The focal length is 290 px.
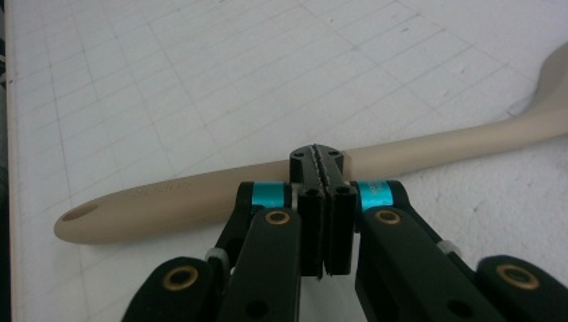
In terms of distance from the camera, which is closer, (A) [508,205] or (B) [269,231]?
(B) [269,231]

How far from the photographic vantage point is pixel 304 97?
0.491 feet

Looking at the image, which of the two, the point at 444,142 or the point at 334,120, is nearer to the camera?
the point at 444,142

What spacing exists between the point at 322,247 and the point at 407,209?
0.077 ft

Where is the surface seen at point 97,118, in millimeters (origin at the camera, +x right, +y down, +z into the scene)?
(-105, -23, 162)

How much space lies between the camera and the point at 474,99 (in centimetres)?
13.5

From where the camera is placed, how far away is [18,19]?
240mm

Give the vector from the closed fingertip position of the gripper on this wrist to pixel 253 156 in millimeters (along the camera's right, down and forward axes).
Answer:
(-23, -8, 22)

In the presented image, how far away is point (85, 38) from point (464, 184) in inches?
10.05

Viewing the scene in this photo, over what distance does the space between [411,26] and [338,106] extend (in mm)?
75

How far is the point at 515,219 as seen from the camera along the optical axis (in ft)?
0.344

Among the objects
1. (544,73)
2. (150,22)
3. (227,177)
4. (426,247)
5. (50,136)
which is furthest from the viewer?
(150,22)

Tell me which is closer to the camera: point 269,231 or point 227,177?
point 269,231

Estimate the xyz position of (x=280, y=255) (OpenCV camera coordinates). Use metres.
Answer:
(-0.001, 0.018, 0.054)

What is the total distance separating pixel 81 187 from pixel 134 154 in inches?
1.11

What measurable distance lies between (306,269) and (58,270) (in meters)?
0.108

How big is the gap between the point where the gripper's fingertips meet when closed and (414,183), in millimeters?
40

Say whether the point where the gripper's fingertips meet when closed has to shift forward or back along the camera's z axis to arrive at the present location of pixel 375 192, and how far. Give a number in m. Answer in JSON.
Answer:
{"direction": "back", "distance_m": 0.039}

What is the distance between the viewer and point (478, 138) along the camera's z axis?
10.4 centimetres

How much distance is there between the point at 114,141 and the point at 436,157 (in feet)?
0.496

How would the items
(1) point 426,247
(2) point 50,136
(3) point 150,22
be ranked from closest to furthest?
(1) point 426,247, (2) point 50,136, (3) point 150,22

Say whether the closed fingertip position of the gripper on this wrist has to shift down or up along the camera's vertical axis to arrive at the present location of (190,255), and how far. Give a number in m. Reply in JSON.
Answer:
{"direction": "down", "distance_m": 0.026}

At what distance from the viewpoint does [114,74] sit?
0.596ft

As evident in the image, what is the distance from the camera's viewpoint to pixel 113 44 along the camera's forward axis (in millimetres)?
200

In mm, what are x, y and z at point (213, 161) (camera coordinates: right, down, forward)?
(-33, 1, 136)

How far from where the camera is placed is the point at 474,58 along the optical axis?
14.9 cm

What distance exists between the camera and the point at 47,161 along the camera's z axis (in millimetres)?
150
